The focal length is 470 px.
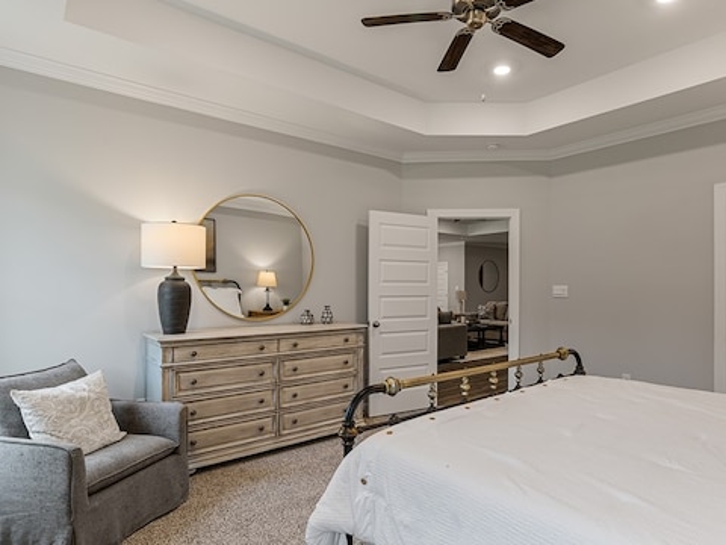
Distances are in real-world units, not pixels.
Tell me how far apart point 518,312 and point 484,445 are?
3255mm

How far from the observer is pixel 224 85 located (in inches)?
133

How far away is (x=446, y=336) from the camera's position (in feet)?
24.7

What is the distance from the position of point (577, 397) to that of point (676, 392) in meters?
0.57

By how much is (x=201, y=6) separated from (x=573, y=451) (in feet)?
10.00

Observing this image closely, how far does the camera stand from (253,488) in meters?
2.95

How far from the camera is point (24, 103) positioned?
3.05 meters

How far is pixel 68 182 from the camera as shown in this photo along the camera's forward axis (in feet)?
10.4

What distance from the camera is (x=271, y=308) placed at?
13.3 feet

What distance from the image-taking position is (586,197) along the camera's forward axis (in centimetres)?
436

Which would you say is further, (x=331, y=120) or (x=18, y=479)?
(x=331, y=120)

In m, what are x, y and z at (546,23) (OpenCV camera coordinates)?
(1.15, -1.56, 2.82)

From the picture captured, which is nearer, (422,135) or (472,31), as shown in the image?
(472,31)

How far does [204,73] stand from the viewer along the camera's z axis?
10.5 ft

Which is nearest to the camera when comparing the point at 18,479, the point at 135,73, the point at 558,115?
the point at 18,479

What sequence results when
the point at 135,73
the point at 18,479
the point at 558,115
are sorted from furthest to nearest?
1. the point at 558,115
2. the point at 135,73
3. the point at 18,479

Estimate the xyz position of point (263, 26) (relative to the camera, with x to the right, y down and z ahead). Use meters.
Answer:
(-0.62, -1.56, 3.05)

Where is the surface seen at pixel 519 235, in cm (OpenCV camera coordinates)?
(160, -38, 463)

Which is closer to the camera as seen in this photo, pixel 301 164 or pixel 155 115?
pixel 155 115

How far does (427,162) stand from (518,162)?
0.93 metres

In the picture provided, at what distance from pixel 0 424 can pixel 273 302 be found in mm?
1958

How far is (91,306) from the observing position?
10.6 ft

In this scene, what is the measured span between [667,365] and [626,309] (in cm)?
58
